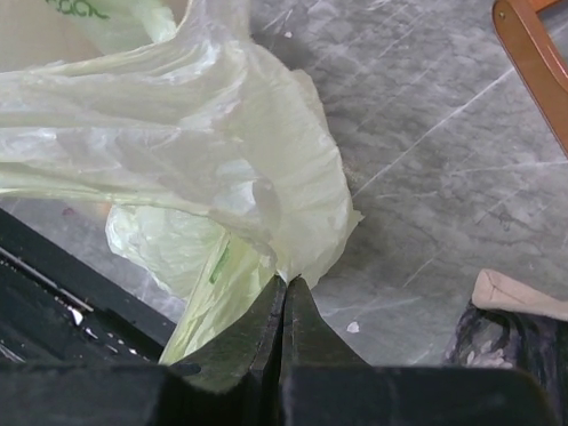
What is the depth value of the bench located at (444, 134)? 13.5 inches, roughly.
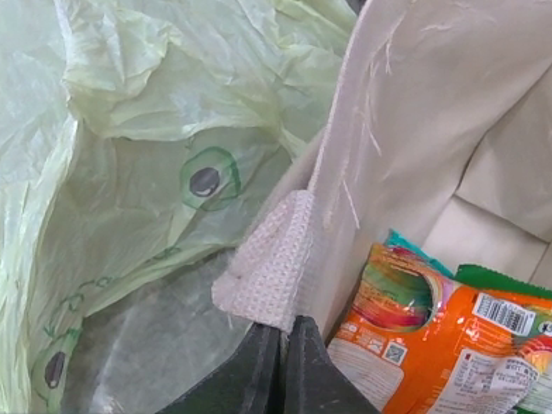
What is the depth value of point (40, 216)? 9.6 inches, roughly.
